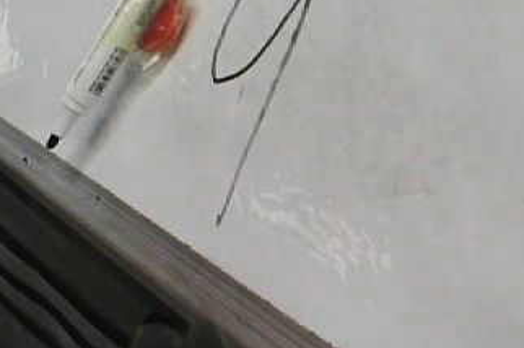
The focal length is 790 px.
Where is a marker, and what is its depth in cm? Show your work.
Location: (148, 4)
Edges: (119, 3), (176, 37)
Apparent size = sqrt((176 - 119)**2 + (37 - 3)**2) = 66 px
Real size ~ 2.9 cm
Distance from the camera = focal length * real size / apparent size = 790 * 2.9 / 66 = 34.7 cm
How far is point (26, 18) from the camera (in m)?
0.442
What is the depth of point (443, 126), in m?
0.256
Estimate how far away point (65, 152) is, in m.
0.387
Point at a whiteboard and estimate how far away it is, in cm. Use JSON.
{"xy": [459, 202], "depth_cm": 24.6}
